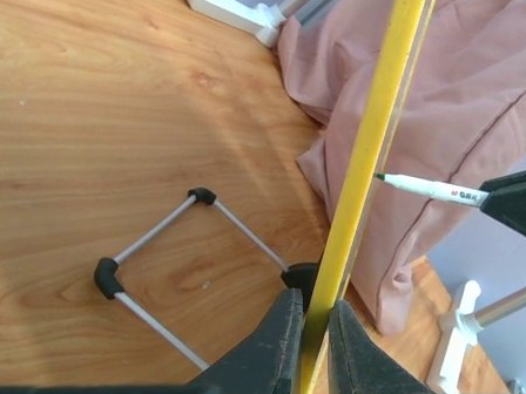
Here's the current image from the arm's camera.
side offset the marker located at x=438, y=190: 7cm to the right
the marker located at x=438, y=190 z distance from camera: 29cm
